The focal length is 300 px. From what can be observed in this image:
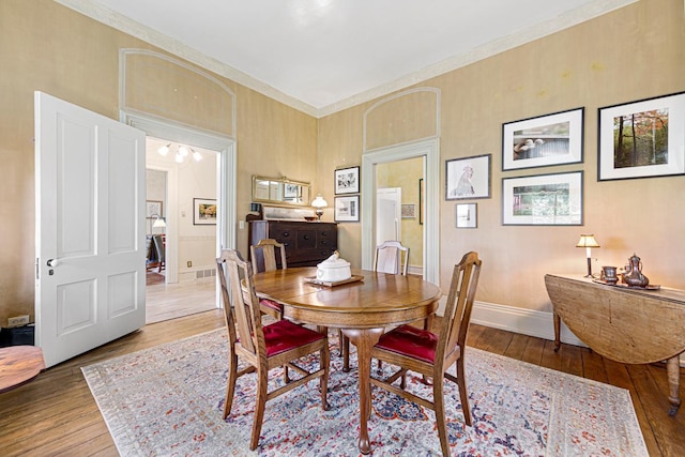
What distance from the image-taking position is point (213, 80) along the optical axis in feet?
12.6

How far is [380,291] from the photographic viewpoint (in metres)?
1.87

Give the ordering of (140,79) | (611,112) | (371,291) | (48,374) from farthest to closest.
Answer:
(140,79) → (611,112) → (48,374) → (371,291)

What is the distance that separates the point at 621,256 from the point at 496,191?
123 cm

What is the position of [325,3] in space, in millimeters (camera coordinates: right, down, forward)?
(-154, -2082, 2797)

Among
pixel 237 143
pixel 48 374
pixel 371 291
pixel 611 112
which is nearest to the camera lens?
pixel 371 291

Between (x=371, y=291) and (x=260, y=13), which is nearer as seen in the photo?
(x=371, y=291)

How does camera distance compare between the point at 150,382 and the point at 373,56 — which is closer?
the point at 150,382

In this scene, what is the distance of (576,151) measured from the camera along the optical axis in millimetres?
2883

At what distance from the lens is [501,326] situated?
3.33m

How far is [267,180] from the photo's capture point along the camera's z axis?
4.45m

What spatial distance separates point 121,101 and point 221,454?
3307 millimetres

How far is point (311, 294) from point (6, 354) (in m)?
1.39

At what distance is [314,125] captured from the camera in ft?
17.1

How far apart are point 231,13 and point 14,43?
5.84 feet

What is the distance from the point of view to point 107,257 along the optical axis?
2764mm

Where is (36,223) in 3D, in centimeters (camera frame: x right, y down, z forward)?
(-226, -4, 224)

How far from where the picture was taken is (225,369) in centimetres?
235

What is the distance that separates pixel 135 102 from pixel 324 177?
2.75 metres

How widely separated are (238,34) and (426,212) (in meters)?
3.00

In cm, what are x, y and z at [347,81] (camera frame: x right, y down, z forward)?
(7, -208, 428)

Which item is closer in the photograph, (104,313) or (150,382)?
(150,382)

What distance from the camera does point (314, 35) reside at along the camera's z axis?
3.27 metres
